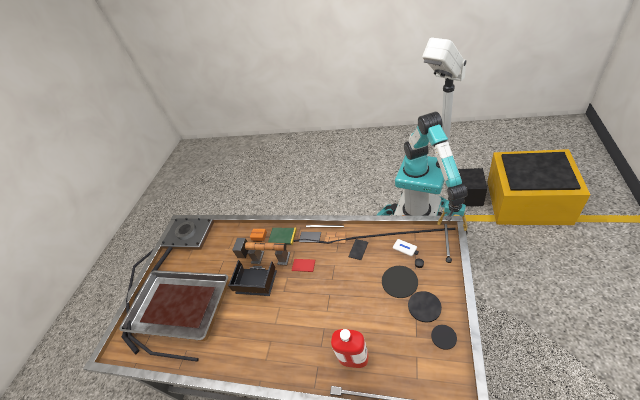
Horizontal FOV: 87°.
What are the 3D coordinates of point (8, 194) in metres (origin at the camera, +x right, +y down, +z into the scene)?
(-2.468, -0.044, 2.698)

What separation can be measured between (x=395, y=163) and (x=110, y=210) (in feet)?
9.979

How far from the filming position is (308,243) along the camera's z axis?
206.5 centimetres

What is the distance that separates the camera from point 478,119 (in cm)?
371.5

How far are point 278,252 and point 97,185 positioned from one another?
2.573 m

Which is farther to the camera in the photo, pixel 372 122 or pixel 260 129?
pixel 260 129

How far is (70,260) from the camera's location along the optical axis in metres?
3.181

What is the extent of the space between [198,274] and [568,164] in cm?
276.6

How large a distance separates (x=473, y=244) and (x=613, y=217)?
3.487 ft

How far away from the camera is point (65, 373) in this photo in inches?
104.96

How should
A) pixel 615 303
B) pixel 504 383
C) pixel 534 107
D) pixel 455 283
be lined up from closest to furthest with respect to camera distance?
pixel 455 283
pixel 504 383
pixel 615 303
pixel 534 107

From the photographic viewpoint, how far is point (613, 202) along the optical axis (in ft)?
8.905

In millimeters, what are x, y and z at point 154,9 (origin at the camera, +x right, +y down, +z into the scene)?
(-1663, -1914, 3421)

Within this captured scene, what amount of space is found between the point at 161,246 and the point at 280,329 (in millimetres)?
1058

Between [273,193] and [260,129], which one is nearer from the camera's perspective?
[273,193]

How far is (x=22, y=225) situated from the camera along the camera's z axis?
2.793m

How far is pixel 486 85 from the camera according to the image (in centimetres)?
342.1

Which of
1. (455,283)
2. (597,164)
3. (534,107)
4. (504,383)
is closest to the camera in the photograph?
(455,283)

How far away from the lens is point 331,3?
3.102 metres

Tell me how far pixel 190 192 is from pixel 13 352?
1999 mm

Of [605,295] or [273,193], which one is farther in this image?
[273,193]

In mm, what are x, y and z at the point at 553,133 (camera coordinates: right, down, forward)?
(2305, -656, 3361)

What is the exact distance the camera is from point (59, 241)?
308.4 centimetres
